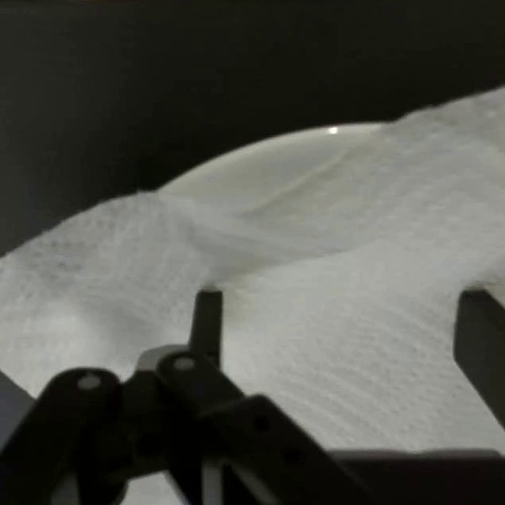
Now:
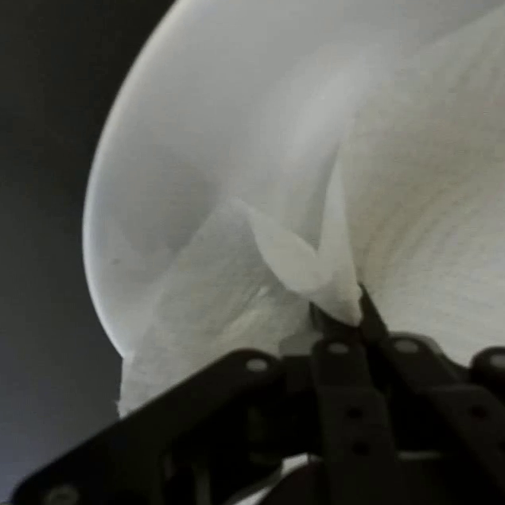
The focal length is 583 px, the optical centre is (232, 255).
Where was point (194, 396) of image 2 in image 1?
on the gripper
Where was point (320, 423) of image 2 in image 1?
on the gripper
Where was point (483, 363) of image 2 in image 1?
on the gripper
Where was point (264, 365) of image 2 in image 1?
on the gripper
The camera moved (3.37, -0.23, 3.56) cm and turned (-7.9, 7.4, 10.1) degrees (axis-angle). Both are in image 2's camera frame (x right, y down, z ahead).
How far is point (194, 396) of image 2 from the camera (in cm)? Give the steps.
In image 1: it moves with the camera, so can't triangulate
Depth by eye ≈ 10.9 cm
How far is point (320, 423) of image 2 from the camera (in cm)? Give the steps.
In image 1: it moves with the camera, so can't triangulate
Depth by eye ≈ 9.5 cm
